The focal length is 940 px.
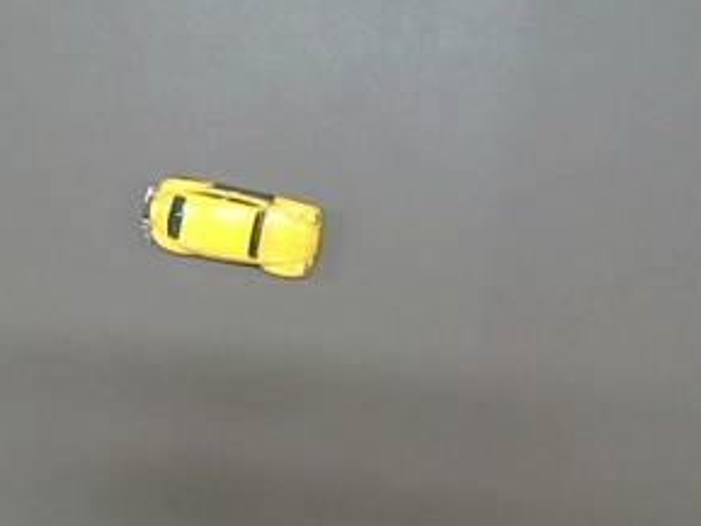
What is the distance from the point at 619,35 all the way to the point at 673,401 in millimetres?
235

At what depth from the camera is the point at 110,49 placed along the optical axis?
1.884ft

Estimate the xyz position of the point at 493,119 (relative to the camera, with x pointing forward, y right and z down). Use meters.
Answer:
(0.587, 0.087, -0.088)

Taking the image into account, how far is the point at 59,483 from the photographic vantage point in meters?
0.611

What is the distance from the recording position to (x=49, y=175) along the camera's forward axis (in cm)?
58.4

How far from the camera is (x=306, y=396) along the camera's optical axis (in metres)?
0.609

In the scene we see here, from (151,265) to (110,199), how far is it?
0.048 meters

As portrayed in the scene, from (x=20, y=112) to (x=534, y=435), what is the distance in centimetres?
38.6

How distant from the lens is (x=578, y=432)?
0.616m

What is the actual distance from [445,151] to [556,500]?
0.241 m

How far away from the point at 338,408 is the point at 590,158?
224mm

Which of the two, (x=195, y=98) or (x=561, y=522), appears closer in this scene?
(x=195, y=98)

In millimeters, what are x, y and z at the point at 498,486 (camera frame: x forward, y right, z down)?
(619, 97, 147)

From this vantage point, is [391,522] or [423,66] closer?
[423,66]

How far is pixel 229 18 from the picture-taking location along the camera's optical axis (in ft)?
1.883

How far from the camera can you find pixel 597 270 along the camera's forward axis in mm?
602

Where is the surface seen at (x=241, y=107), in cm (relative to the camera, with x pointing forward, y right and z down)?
(58.2, -6.8, -9.5)

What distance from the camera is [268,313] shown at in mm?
601

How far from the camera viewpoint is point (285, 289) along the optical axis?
59.9cm

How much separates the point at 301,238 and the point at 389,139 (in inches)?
3.28
